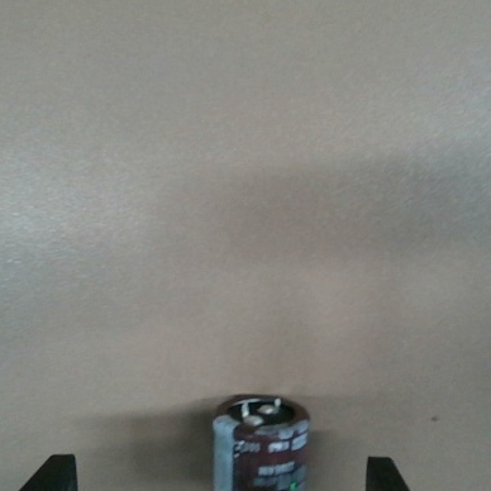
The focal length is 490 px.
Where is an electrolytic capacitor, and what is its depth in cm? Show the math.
Position in the image: (263, 484)
Edges: (213, 483), (305, 483)
Apparent size = 305 - 213 = 92 px
Actual size ≈ 2.8 cm
Depth = focal length * actual size / apparent size = 490 * 2.8 / 92 = 14.9 cm
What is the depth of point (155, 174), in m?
0.155
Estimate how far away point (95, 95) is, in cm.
15.1
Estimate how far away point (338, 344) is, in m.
0.164
